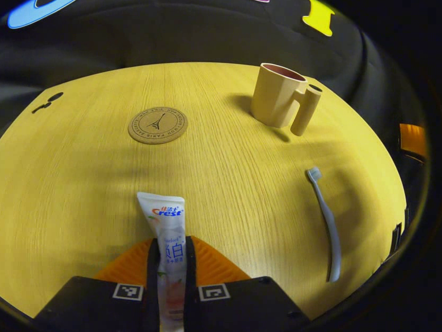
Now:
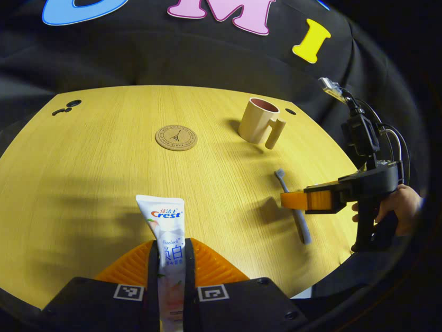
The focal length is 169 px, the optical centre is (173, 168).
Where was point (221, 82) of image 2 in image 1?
[226, 54]
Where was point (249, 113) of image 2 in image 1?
[264, 83]
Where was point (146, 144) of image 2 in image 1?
[115, 137]
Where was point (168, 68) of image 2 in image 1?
[157, 43]
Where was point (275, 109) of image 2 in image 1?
[300, 77]
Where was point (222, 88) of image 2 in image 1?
[229, 62]
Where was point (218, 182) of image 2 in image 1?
[212, 193]
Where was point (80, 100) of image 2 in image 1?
[62, 93]
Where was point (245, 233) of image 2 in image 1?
hidden
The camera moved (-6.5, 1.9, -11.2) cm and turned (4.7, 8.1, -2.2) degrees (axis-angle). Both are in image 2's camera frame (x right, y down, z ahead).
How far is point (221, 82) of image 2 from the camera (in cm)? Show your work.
In image 1: (226, 54)
Lens distortion: too large to triangulate
Depth ≈ 54.7 cm
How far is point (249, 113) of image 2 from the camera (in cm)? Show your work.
In image 1: (264, 83)
Lens distortion: too large to triangulate
Depth ≈ 33.4 cm
